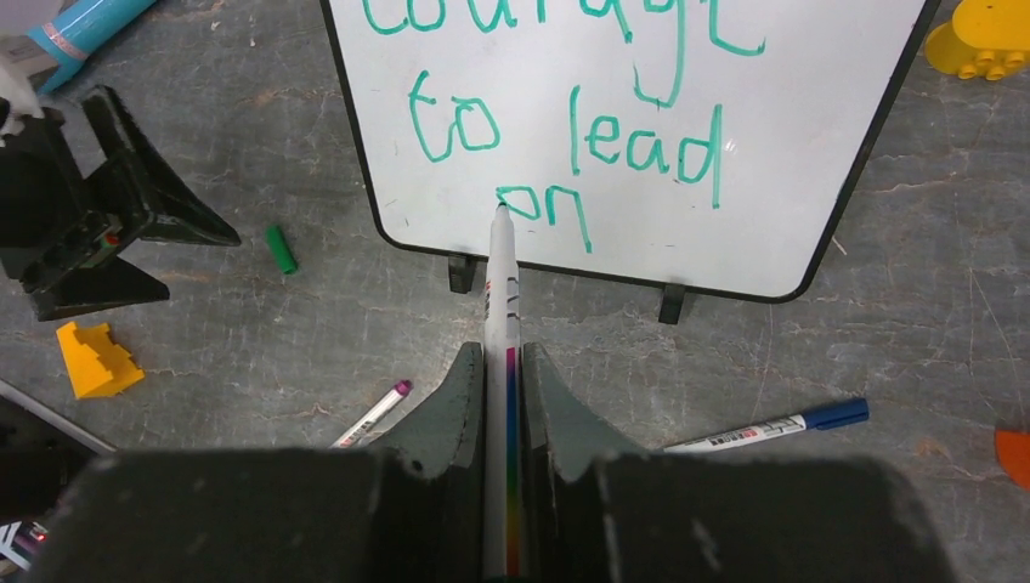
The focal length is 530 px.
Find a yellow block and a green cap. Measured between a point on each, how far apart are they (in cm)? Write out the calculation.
Yellow block: pixel (97, 357), depth ≈ 43.3 cm
Green cap: pixel (282, 248), depth ≈ 43.5 cm
Difference across the image ≈ 17.9 cm
Depth difference = 43.5 − 43.3 = 0.2 cm
Total distance = √(difference across the image² + depth difference²) = √(17.9² + 0.2²) = 17.9 cm
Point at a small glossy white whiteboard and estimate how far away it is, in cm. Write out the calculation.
Position in the image: (788, 184)
Edges: (358, 151), (867, 151)
Span in pixels = 867 − 358 = 509 px
Real span ≈ 29.7 cm
Depth = focal length × real span ÷ span in pixels = 530 × 29.7 ÷ 509 = 30.9 cm
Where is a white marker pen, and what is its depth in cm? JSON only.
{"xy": [501, 293], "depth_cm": 15.3}
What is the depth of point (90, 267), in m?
0.32
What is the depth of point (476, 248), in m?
0.38
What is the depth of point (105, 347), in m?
0.45
